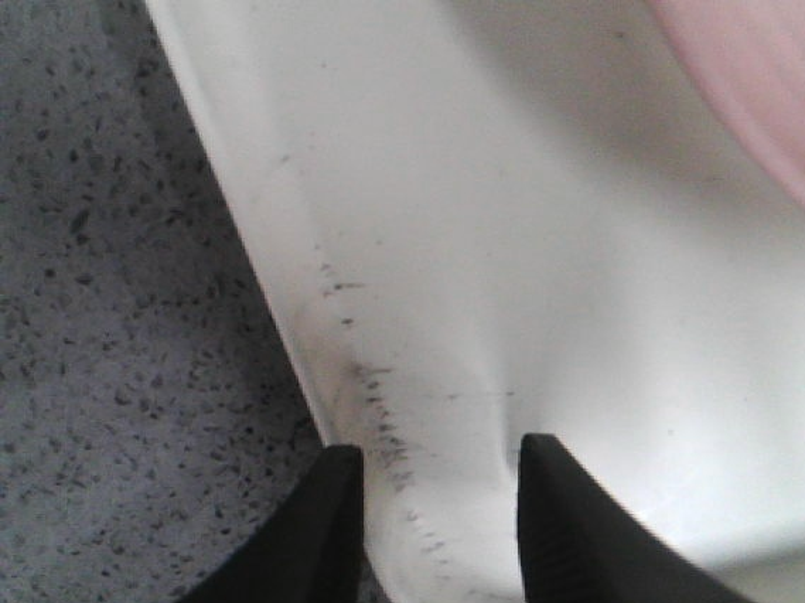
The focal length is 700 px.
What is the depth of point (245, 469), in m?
0.148
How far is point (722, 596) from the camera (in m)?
0.073
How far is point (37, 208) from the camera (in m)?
0.142
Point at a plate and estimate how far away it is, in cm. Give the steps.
Location: (507, 230)
Opposite edges: (308, 396), (792, 201)
Size in the image = √((792 − 308)² + (396 − 201)²) = 522 px
Actual size ≈ 9.5 cm
Distance = focal length × actual size ÷ size in the image = 700 × 9.5 ÷ 522 = 12.7 cm
